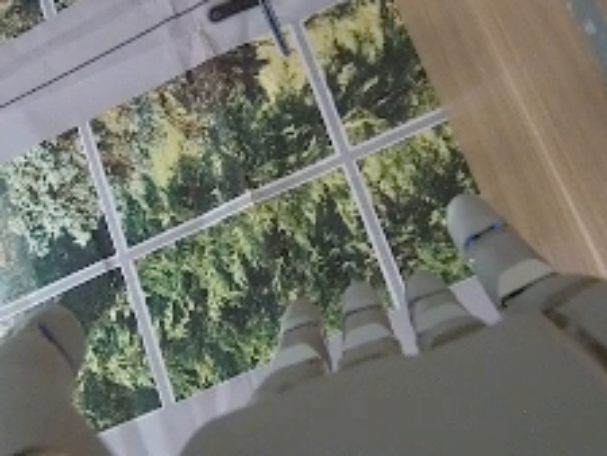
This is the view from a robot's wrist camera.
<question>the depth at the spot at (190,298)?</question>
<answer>48.6 centimetres</answer>
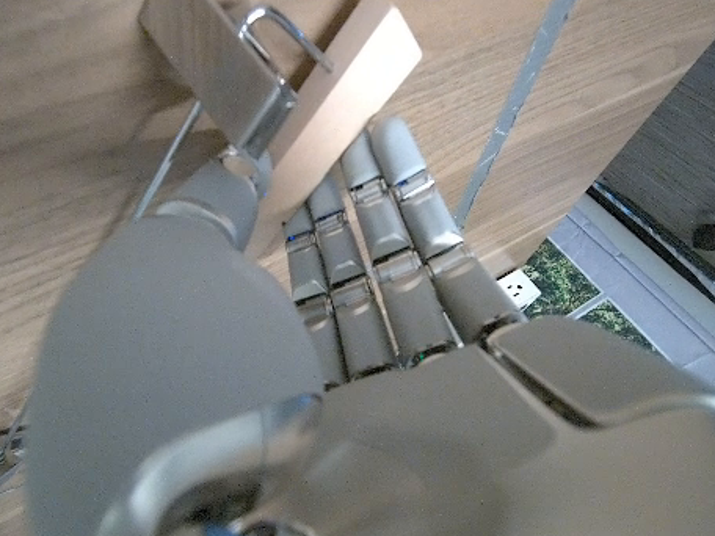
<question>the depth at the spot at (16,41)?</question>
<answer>7.2 centimetres</answer>
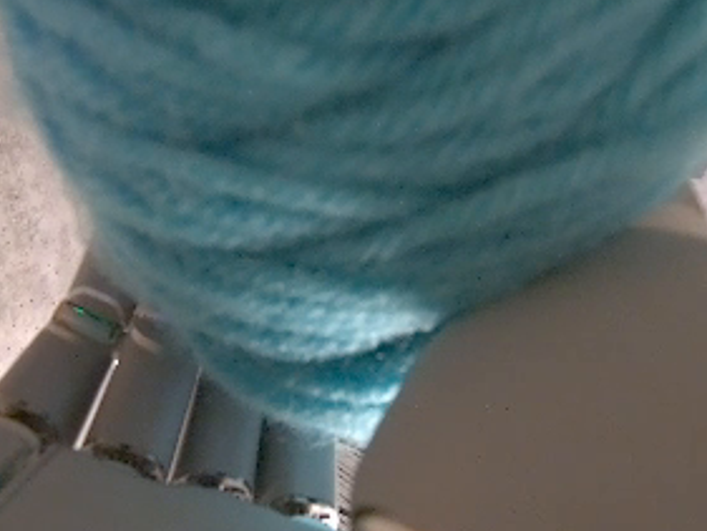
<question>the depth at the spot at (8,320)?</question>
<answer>66.8 centimetres</answer>
